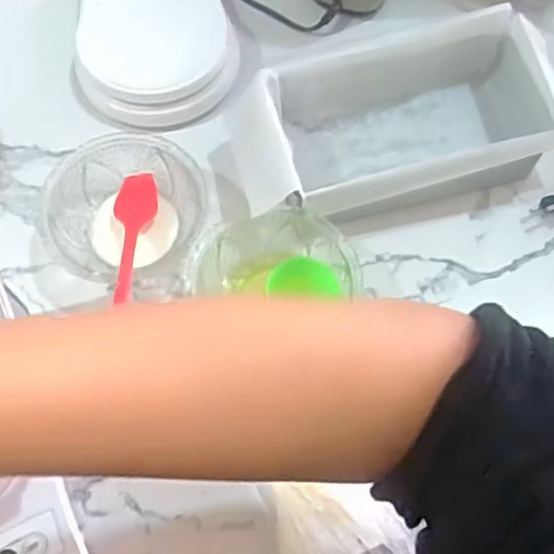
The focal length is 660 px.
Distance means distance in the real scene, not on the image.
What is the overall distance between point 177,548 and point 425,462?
28.8 cm

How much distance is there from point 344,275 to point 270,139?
4.38 inches

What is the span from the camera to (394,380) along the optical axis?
0.208m

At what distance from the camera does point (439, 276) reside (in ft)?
1.693

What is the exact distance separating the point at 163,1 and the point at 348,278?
0.312 meters

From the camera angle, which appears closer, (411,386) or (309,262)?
(411,386)

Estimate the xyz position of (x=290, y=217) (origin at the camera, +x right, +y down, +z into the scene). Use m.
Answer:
(0.010, -0.045, 0.501)

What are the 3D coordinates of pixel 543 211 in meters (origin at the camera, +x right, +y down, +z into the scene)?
(0.213, -0.053, 0.525)

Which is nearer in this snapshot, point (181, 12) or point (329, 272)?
point (329, 272)

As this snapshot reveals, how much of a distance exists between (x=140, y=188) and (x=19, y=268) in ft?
0.377

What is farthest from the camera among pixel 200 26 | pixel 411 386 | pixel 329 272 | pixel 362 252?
pixel 200 26

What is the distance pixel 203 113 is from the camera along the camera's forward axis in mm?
563

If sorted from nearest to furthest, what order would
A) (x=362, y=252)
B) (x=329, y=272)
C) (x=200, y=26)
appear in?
(x=329, y=272) < (x=362, y=252) < (x=200, y=26)

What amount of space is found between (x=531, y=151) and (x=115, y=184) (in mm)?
322

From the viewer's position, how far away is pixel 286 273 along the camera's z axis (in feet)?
1.565

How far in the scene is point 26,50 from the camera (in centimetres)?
59.9

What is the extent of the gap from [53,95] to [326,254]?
0.290 m

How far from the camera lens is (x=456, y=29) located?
501 mm

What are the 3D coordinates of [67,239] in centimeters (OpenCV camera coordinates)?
(-16.0, -2.9, 50.9)

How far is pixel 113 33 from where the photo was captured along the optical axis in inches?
22.48

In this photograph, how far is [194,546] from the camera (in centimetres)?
44.6

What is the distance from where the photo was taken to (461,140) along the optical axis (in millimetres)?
553

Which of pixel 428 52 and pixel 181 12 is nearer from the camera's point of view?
pixel 428 52
